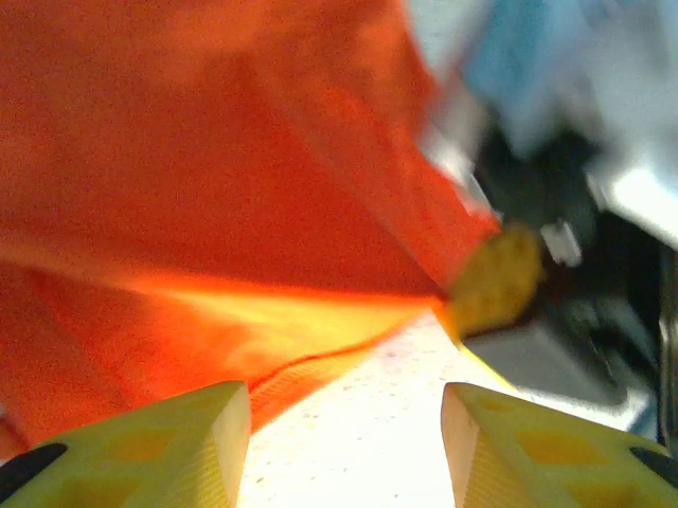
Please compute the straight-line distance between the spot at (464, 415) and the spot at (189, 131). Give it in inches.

Somewhere around 9.0 in.

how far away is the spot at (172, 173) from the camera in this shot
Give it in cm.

23.4 cm.

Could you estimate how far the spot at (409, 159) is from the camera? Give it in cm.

That's 31.4 cm.

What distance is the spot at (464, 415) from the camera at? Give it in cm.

The spot at (464, 415) sits about 7.7 cm away.

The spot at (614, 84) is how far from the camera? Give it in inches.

Maybe 2.9 in.

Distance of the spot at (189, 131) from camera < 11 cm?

no

